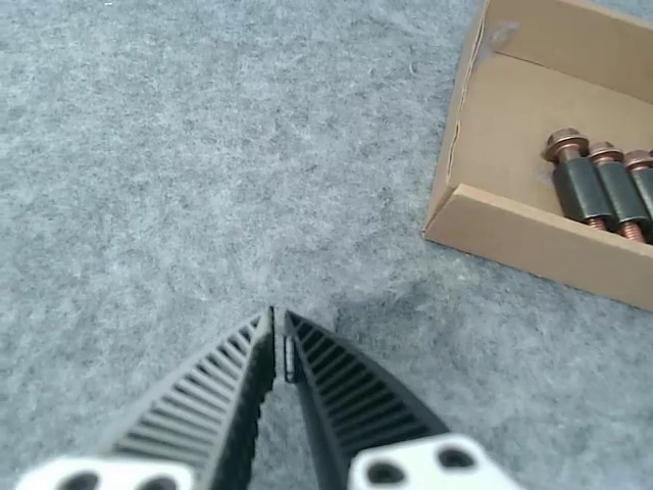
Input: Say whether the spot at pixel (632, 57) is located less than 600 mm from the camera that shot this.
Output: Yes.
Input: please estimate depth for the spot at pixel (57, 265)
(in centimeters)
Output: 18.4 cm.
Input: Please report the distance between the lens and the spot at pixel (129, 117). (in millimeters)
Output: 213 mm.
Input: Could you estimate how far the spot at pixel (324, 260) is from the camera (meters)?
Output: 0.194 m.
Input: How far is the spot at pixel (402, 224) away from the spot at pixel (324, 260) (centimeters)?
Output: 3.9 cm.
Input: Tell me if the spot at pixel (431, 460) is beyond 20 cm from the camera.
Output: No.
